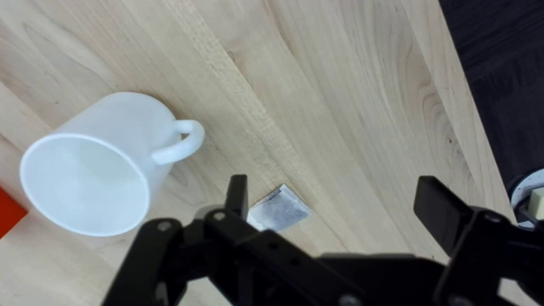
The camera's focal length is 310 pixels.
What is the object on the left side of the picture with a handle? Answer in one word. Mug
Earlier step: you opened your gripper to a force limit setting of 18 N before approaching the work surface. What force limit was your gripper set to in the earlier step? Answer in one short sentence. Your gripper's force limit was set to 18 N.
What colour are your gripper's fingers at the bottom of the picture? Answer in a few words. They are black.
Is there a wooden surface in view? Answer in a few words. Yes, there is.
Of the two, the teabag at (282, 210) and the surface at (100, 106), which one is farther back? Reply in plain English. I'd go with the teabag at (282, 210).
